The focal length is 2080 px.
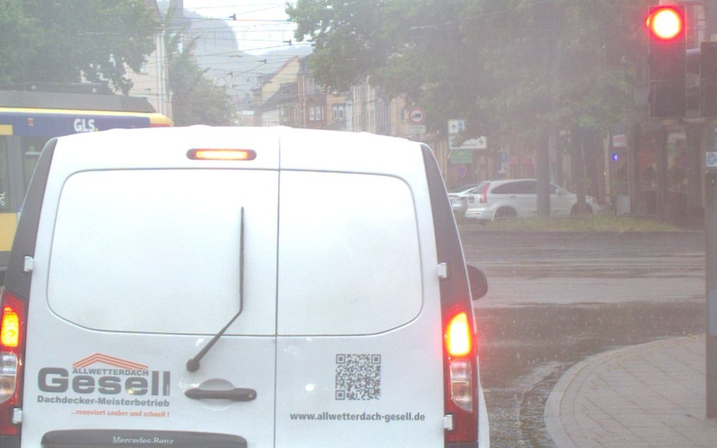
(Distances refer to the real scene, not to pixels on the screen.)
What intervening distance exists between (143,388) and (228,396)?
0.92 ft

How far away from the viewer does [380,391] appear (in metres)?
6.84

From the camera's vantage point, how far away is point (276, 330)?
6.83 meters

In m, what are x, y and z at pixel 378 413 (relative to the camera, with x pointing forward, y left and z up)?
(6.87, -0.07, -0.62)

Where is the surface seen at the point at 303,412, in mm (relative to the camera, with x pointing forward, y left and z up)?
(6825, 180, -616)

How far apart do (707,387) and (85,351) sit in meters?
11.1

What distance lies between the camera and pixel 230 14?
682cm

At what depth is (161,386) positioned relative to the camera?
6.85 m

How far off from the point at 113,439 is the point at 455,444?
1132 millimetres

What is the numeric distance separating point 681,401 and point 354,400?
9.79 metres

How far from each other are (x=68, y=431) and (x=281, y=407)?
2.33 ft

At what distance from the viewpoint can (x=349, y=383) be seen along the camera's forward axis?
6.85 m

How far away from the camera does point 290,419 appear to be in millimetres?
6825

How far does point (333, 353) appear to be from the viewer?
22.4ft

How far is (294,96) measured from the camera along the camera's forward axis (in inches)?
272

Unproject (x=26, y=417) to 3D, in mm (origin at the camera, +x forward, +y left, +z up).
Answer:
(6871, 1100, -638)

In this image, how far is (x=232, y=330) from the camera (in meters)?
6.85

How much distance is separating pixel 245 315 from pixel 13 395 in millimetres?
804
